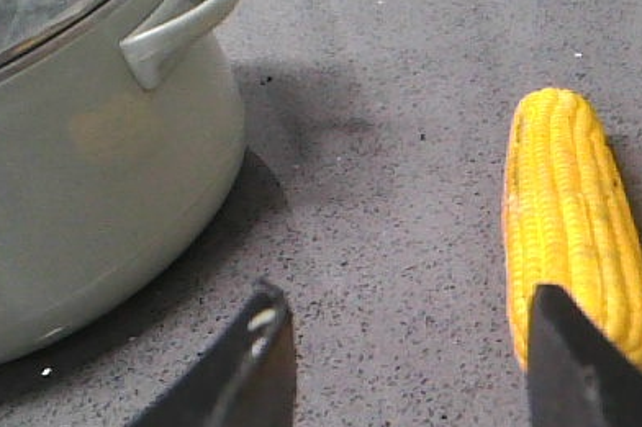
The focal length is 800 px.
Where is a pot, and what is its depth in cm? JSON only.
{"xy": [59, 108], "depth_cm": 32.1}
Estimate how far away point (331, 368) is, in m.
0.32
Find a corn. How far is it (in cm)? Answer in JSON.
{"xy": [569, 229], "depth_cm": 28.7}
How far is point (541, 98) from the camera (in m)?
0.37
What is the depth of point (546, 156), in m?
0.33
